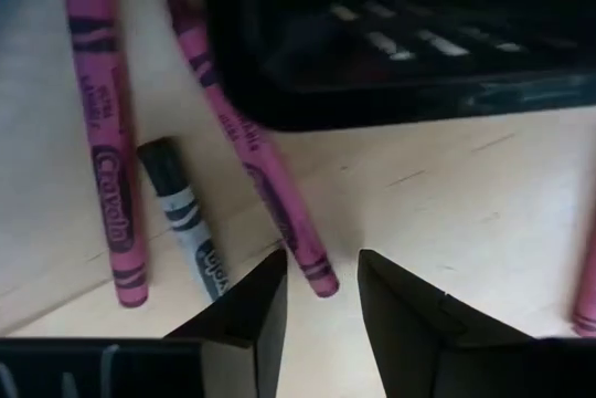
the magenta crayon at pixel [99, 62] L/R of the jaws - Left
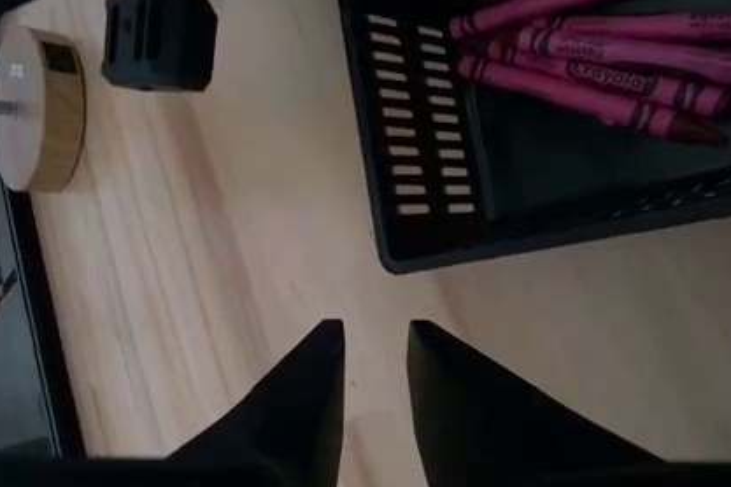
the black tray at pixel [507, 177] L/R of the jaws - Right
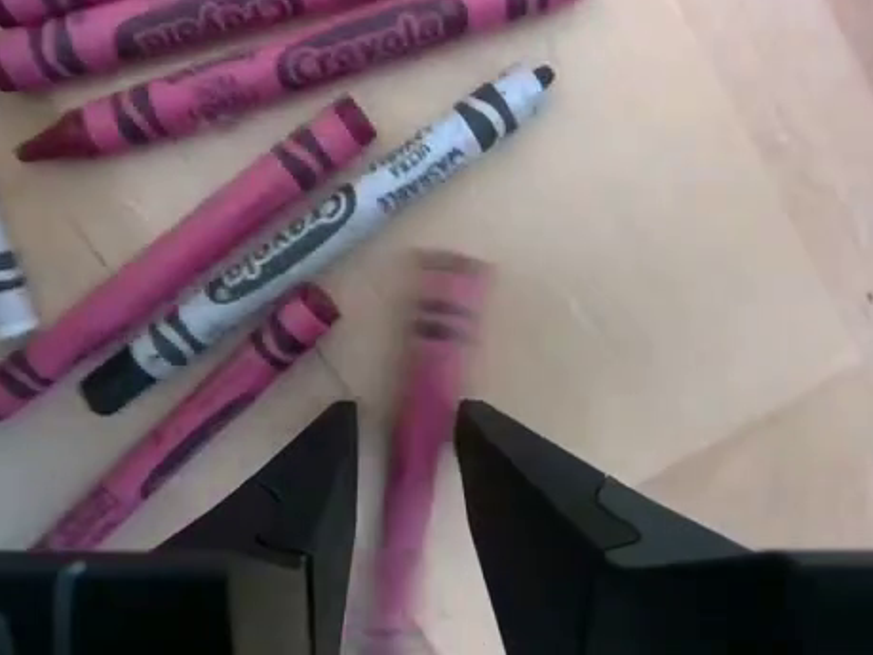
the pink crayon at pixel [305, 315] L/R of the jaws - Left
